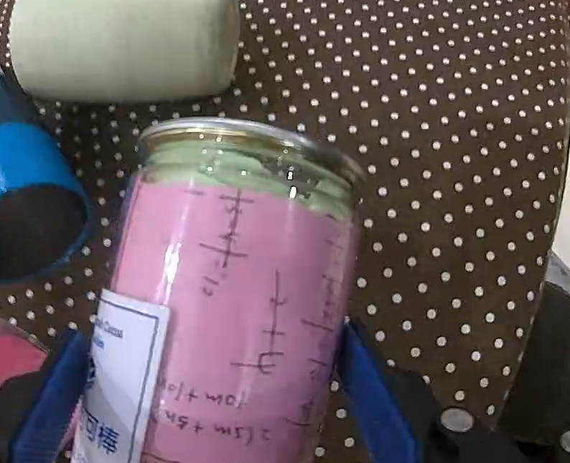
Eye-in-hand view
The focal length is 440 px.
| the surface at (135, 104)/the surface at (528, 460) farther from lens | The surface at (135, 104) |
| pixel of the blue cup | (5, 199) |
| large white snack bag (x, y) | Not in the image |
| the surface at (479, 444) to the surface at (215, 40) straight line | 19 cm |
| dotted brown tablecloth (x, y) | (423, 112) |
